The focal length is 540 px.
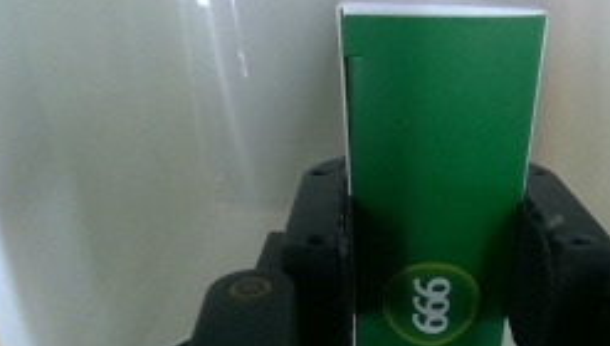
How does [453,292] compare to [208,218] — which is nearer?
[453,292]

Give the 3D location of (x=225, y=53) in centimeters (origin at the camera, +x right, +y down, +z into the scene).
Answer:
(-3.2, -5.0, 23.0)

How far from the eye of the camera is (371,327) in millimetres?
94

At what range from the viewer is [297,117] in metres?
0.24

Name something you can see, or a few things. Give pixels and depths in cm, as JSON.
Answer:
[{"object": "green box", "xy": [440, 213], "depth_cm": 8.5}]

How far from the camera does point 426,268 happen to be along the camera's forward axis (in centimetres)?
8.9

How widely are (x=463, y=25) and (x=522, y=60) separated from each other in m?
0.01

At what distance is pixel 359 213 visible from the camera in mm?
87

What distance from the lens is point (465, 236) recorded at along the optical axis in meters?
0.09

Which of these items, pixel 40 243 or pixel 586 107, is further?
pixel 586 107

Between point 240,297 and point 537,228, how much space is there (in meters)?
0.04

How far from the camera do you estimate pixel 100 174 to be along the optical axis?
171 millimetres

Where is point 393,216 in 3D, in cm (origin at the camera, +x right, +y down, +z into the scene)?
(1.5, 0.7, 8.6)

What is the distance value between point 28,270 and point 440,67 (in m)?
0.10

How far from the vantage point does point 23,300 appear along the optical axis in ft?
0.42

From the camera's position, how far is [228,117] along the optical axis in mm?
239

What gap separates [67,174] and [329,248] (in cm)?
10.1

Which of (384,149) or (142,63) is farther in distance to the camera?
(142,63)
